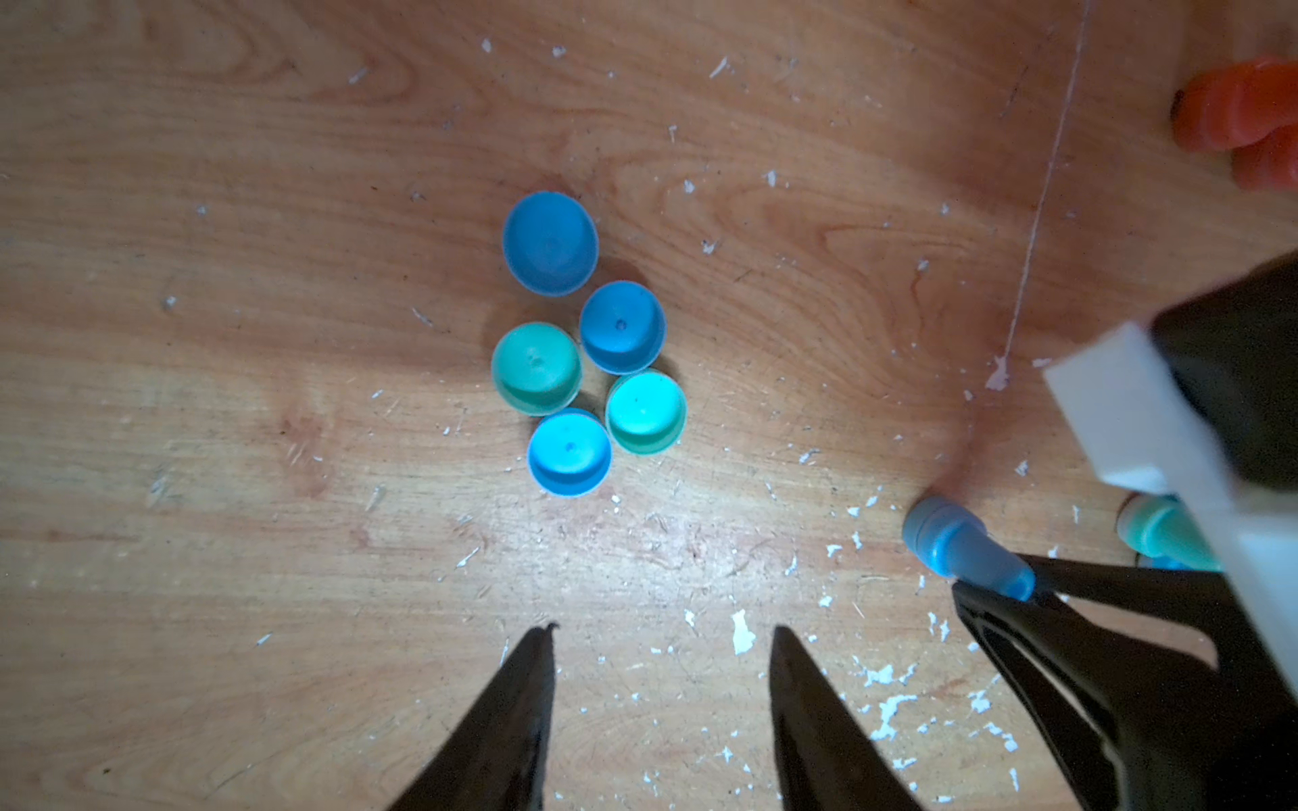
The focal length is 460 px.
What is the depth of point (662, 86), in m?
0.131
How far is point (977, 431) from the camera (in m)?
0.184
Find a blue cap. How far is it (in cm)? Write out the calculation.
Pixel: (551, 240)
Endpoints: (503, 244), (597, 244)
Size in the image = 597 - 503 = 94 px
Physical size ≈ 2.6 cm
Depth = focal length × physical size / size in the image = 460 × 2.6 / 94 = 12.7 cm
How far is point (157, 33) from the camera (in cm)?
10.7
